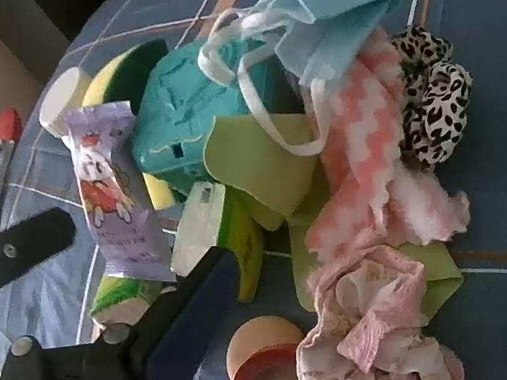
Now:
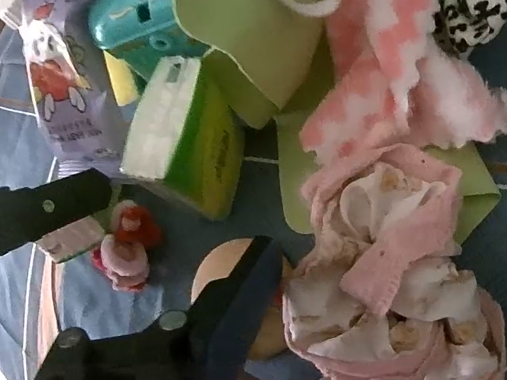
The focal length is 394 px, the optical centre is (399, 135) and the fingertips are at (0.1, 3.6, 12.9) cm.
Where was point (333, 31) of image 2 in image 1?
[325, 159]
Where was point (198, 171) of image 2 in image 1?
[229, 268]
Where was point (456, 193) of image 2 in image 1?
[419, 281]
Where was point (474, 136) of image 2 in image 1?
[435, 237]
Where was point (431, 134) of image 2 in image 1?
[405, 234]
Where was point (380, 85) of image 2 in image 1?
[362, 200]
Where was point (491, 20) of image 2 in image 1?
[444, 144]
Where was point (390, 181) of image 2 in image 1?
[374, 273]
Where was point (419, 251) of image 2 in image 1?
[391, 325]
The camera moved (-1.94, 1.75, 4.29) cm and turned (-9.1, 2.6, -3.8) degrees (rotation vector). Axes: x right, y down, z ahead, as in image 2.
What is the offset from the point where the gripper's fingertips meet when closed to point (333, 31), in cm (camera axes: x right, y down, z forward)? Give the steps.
In image 1: (325, 159)
Lens distortion: small
With the camera's turn undone = (325, 159) rotated by (9.1, -2.6, 3.8) degrees = (307, 91)
Disparity in y = 91 - 31 = 60 px
Pixels from centre = 91 - 135 = -44 px
Depth = (focal length * move down - pixels from centre * move ahead) / disparity = (394 * 1.75 - (-44) * 4.29) / 60 = (689.5 - (-188.76)) / 60 = 878.26 / 60 = 14.6 cm
Right of the camera ~ -2.6 cm
Down from the camera ~ -4.0 cm
From the fingertips = (right, down, depth) - fingertips = (-2.6, -4.0, 14.6) - (0.1, 3.6, 12.9) = (-2.7, -7.6, 1.7) cm
Between the fingers? no
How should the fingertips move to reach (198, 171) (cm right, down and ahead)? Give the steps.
In image 1: (229, 268)
Lens distortion: too large to triangulate
Estimated depth ~ 12.8 cm
Right of the camera ~ -7.2 cm
Down from the camera ~ 1.3 cm
From the fingertips = (right, down, depth) - fingertips = (-7.2, 1.3, 12.8) - (0.1, 3.6, 12.9) = (-7.3, -2.3, -0.1) cm
Between the fingers? no
